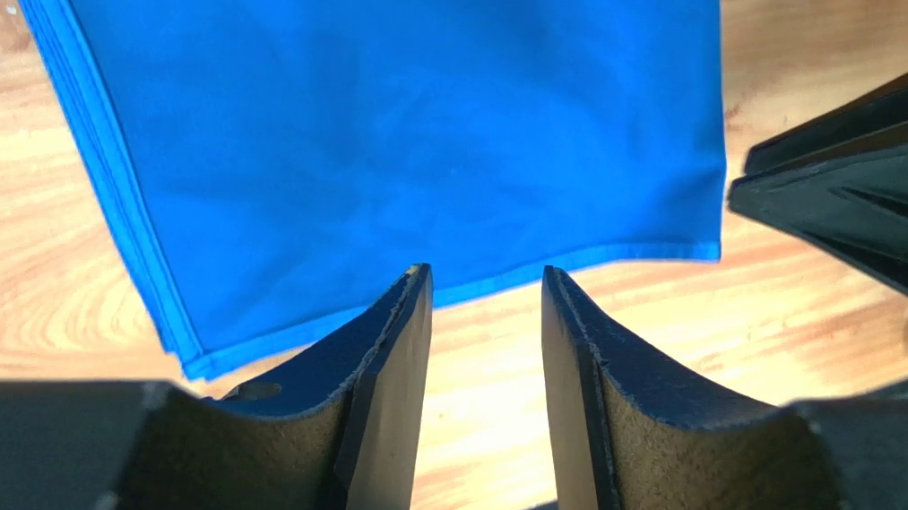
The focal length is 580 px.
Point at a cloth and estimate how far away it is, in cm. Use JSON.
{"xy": [384, 67], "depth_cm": 22.1}
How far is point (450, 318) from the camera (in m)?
0.268
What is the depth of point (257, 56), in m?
0.206
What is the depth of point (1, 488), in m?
0.030
